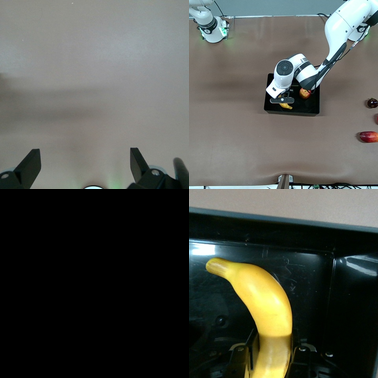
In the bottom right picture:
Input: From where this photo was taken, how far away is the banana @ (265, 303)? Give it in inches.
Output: 4.9 inches
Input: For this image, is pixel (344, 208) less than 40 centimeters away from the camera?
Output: yes
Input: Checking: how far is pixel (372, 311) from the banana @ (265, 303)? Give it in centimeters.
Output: 9.6 centimeters
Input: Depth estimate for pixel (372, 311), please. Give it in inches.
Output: 5.4 inches
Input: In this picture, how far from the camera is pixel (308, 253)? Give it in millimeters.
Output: 206 millimeters
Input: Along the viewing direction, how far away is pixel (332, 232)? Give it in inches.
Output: 4.6 inches
